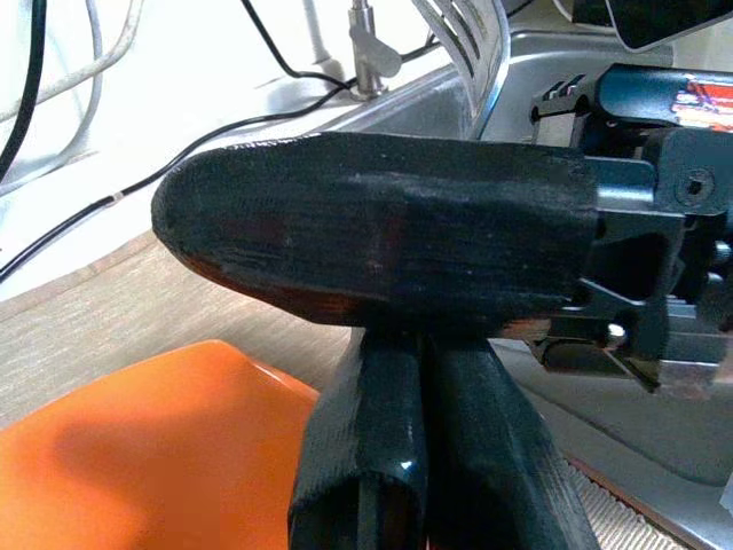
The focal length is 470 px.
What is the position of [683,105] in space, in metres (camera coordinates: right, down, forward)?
(0.055, -0.030, 0.081)

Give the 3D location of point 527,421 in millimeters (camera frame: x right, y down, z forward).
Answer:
(22, 20, 65)

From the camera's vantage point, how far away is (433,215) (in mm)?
68

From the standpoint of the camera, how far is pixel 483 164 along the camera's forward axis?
7.0cm

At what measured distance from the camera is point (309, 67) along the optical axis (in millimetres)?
527

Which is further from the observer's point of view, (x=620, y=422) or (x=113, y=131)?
(x=113, y=131)

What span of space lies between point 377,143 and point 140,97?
1.405 ft

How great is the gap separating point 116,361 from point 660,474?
0.26 meters

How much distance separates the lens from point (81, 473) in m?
0.15

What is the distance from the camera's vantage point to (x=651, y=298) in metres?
0.08

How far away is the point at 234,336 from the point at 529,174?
21.5 centimetres

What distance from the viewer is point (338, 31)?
0.54 meters

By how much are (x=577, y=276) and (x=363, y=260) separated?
1.31 inches

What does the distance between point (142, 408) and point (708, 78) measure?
0.600 ft

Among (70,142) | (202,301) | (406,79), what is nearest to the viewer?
(202,301)

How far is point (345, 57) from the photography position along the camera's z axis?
0.55 meters

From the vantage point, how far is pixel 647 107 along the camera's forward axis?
8.2 centimetres

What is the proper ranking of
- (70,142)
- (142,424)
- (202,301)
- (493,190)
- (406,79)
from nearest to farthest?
(493,190) < (142,424) < (202,301) < (70,142) < (406,79)

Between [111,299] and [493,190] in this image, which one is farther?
[111,299]

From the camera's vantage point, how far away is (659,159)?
3.07 inches

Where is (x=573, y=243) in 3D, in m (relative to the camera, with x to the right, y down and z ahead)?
(0.030, -0.005, 0.070)

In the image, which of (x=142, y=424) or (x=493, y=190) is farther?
(x=142, y=424)

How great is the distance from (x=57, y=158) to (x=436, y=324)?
429mm
